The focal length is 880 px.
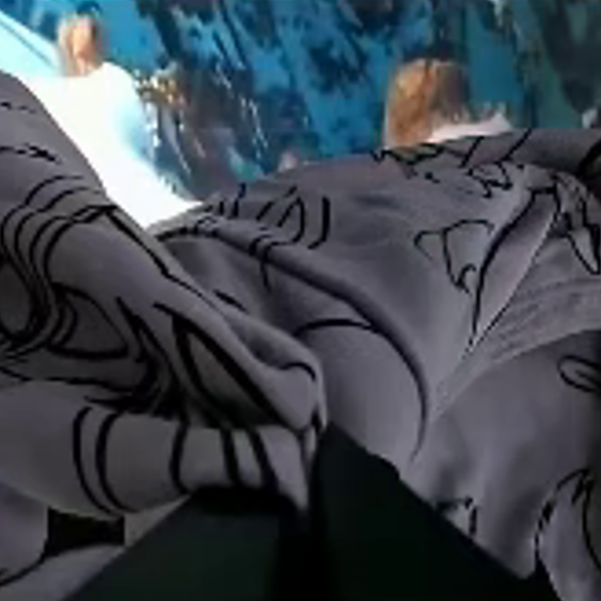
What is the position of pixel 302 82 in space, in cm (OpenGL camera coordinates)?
(0.1, 8.8, -35.8)

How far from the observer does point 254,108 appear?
35.1 cm

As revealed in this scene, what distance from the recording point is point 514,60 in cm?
40.7

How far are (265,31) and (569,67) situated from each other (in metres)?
0.162

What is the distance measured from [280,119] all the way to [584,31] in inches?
6.53

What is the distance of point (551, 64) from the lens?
418mm

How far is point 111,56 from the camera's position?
0.319 meters

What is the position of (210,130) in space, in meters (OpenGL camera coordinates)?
(-0.035, 0.067, -0.344)

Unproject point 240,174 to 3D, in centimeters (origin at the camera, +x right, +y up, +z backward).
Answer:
(-2.4, 5.1, -35.5)

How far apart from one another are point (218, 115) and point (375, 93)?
0.240 feet

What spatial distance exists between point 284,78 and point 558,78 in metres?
0.147

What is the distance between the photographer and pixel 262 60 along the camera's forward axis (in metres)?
0.347

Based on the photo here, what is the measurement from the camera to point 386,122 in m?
0.382

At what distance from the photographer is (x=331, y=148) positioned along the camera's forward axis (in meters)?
0.372

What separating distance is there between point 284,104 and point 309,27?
0.032 metres

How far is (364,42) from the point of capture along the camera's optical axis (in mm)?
367

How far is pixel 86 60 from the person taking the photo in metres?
0.315

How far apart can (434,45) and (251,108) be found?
91 mm
